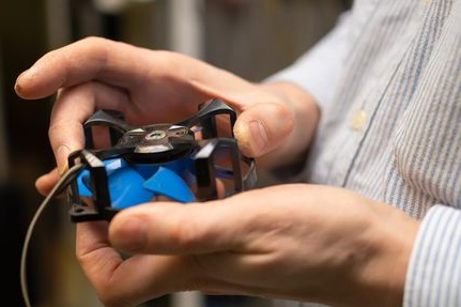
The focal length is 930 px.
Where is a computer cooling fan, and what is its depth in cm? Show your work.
Pixel: (158, 164)
Endpoints: (73, 181), (237, 149)
Apparent span = √((237 − 73)² + (181 − 149)²) = 167 px
Real span ≈ 7.2 cm
Distance from the camera = focal length × real span / apparent span = 930 × 7.2 / 167 = 40.1 cm
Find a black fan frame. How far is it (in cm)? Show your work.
Pixel: (160, 157)
Endpoints: (75, 179), (235, 144)
Apparent span = √((235 − 75)² + (179 − 144)²) = 164 px
Real span ≈ 7.0 cm
Distance from the camera = focal length × real span / apparent span = 930 × 7.0 / 164 = 39.7 cm
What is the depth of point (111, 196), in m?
0.389
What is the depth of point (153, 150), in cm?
40.1
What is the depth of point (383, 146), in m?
0.448
